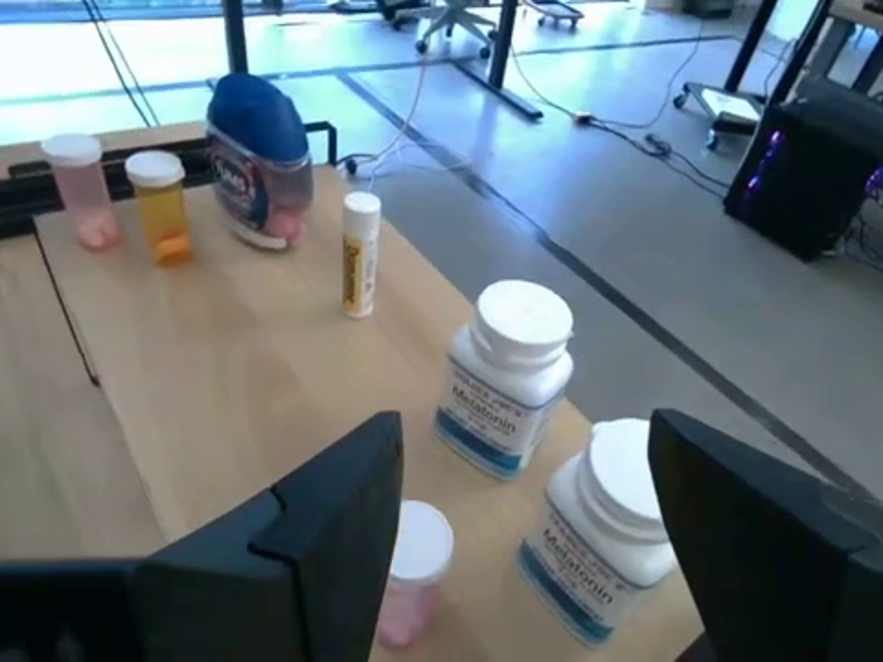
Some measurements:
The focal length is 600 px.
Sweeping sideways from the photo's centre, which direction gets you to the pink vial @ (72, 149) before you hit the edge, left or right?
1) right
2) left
2
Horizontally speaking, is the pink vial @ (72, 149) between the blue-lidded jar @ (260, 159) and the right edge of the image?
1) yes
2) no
2
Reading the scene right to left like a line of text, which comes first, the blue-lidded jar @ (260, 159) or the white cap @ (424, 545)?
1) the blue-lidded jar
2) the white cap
2
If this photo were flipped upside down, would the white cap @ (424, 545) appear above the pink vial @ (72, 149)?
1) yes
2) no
1
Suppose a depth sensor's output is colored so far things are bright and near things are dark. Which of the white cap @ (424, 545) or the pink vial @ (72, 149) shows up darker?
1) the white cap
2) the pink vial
1
